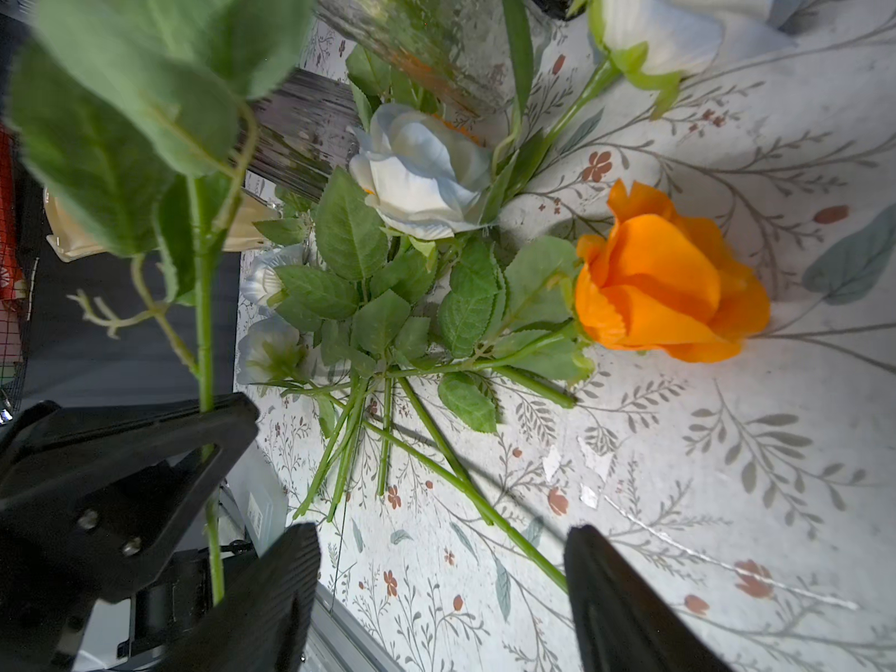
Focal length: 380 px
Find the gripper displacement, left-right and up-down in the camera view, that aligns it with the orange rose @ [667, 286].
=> Right 2.9 in and up 1.7 in.
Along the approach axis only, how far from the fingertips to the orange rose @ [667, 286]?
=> 2.2 in.
